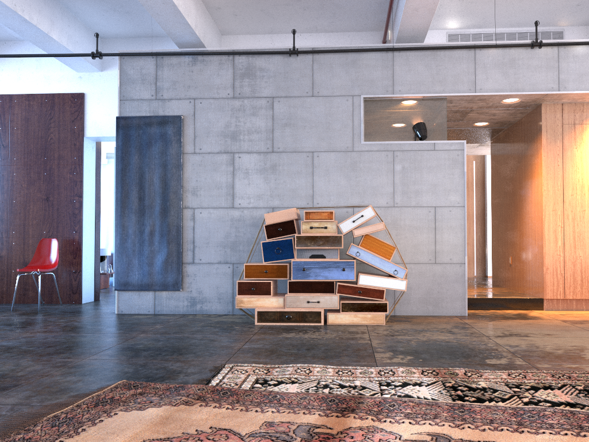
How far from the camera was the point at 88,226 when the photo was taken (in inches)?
306

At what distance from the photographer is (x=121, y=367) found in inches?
142

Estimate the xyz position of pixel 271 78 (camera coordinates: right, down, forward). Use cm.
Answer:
(-57, -193, 642)

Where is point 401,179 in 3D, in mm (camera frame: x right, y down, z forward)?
(1056, -645, 6289)

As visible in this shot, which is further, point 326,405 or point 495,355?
point 495,355

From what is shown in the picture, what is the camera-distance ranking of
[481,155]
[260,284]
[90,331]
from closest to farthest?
[90,331] → [260,284] → [481,155]

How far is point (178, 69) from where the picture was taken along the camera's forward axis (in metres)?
6.50

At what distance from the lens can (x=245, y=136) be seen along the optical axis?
21.1ft

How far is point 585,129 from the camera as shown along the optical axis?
21.8ft

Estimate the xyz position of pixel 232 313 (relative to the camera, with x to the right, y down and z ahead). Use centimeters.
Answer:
(-104, 102, 637)

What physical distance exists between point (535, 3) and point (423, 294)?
402 cm

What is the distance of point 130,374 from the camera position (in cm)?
341

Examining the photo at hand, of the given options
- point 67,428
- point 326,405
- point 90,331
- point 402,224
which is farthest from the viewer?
point 402,224

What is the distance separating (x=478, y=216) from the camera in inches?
436

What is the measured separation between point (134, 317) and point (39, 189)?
119 inches

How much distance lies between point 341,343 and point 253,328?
3.85 feet

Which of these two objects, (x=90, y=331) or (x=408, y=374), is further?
(x=90, y=331)

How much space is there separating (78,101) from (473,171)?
7.82 m

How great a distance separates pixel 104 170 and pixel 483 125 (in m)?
12.5

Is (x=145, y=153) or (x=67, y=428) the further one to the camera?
(x=145, y=153)

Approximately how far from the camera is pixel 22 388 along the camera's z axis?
10.1 feet

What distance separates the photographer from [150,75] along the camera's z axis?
6514 millimetres

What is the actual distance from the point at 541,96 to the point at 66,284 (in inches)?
278
